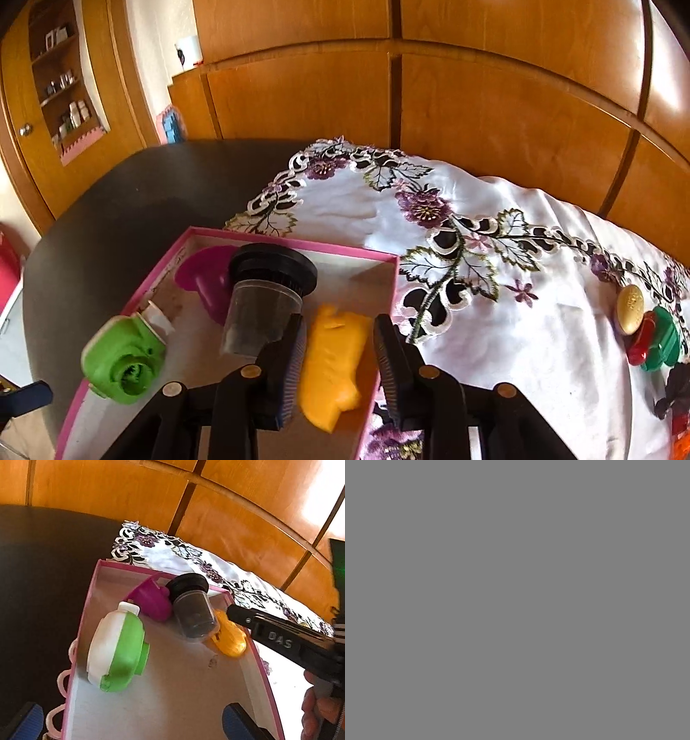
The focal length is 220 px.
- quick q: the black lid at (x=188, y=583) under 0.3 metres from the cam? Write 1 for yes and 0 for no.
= 1
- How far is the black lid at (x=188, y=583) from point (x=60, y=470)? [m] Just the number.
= 0.437
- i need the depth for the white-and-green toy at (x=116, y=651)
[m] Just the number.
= 0.134
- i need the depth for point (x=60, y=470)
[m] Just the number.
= 0.402
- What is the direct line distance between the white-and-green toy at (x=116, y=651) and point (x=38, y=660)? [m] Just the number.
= 0.085
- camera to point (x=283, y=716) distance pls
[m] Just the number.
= 0.217
